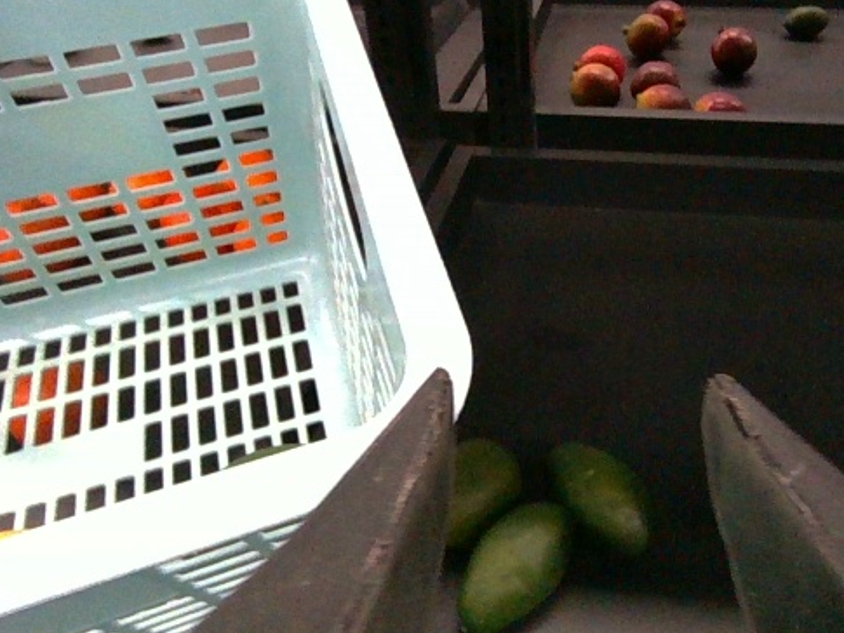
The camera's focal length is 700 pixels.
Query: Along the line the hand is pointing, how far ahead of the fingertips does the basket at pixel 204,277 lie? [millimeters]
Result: 279 millimetres.
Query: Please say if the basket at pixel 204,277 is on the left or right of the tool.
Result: Left.
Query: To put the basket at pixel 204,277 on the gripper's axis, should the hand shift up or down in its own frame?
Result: Down.
